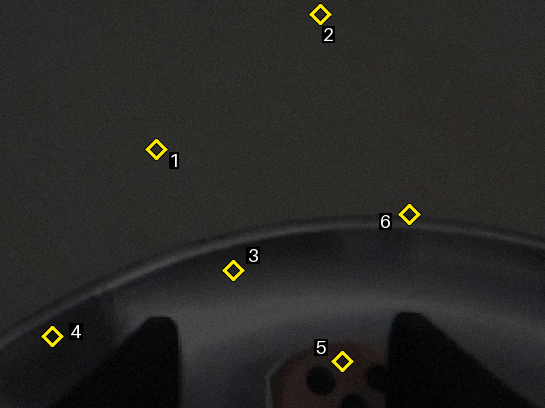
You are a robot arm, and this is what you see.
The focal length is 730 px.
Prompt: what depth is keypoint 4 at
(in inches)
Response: Keypoint 4 lies at roughly 6.3 in from the camera.

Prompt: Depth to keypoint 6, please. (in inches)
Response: Keypoint 6 lies at roughly 8.0 in from the camera.

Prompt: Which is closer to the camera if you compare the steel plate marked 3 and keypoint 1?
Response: Between the steel plate marked 3 and keypoint 1, the one more in the foreground is the steel plate marked 3.

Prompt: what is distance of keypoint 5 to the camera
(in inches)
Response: In this image, the depth of keypoint 5 is roughly 5.0 in.

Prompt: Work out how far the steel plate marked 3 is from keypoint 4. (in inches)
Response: The steel plate marked 3 and keypoint 4 are 1.7 in apart.

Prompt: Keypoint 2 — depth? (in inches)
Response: From the viewpoint of this photo, keypoint 2 is 10.2 in away.

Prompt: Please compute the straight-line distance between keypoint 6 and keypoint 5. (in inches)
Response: The distance of keypoint 6 from keypoint 5 is about 3.3 in.

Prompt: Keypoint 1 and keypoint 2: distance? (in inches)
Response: Taking depth into account, keypoint 1 and keypoint 2 are 3.4 in apart.

